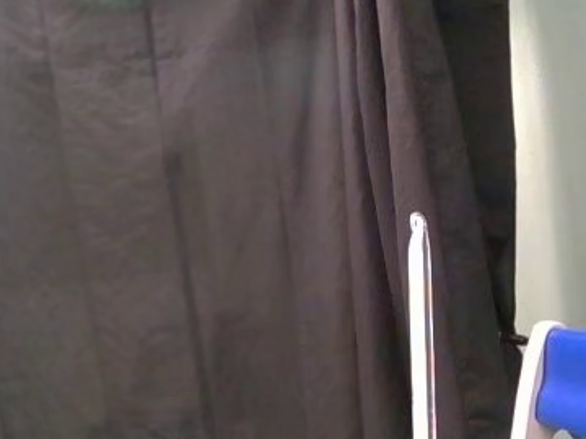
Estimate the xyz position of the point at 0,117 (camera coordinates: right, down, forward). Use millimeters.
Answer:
(-521, -182, 1247)

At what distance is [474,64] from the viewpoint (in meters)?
1.145

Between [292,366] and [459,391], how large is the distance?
38.7cm

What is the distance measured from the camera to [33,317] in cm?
120.9

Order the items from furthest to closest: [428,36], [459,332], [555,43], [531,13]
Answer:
[531,13] > [555,43] > [428,36] > [459,332]

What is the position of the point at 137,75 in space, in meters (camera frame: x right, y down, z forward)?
(-0.276, -0.260, 1.225)

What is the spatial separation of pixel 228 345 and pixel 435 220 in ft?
1.579

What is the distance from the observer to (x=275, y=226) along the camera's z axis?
3.844ft

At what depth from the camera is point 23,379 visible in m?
1.202

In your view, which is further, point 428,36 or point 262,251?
point 262,251

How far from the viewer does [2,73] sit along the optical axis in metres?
1.254

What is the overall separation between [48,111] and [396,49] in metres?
0.668

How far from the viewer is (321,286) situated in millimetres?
1122

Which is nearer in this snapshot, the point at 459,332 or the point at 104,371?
the point at 459,332

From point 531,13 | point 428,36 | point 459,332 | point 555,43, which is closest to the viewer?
point 459,332

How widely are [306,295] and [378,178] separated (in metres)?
0.284

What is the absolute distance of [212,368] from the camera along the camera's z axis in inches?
45.78

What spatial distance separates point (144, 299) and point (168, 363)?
0.122 m

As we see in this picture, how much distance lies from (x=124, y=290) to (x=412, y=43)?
26.15 inches

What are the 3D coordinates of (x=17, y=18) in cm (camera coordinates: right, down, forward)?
(-49.6, -36.4, 126.1)

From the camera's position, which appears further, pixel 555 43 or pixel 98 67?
pixel 98 67

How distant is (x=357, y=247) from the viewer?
1.006 meters

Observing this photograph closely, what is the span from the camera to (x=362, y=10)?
0.998m
